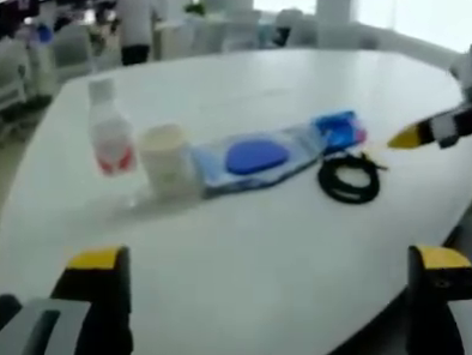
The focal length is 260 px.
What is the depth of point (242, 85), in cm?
76.6
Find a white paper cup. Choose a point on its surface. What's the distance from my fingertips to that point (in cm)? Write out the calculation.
Where the fingertips would meet: at (260, 242), depth ~ 12.4 cm
White paper cup: at (163, 144), depth ~ 30.2 cm
Forward = object depth - fingertip depth = 30.2 - 12.4 = 17.8 cm
Right of the fingertips ~ -12.6 cm
Down from the fingertips ~ -5.0 cm
Straight-line distance = sqrt(forward**2 + right**2 + down**2) = sqrt(17.8**2 + (-12.6)**2 + (-5.0)**2) = 22.4 cm
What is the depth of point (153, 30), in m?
2.790
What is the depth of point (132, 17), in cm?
220.2
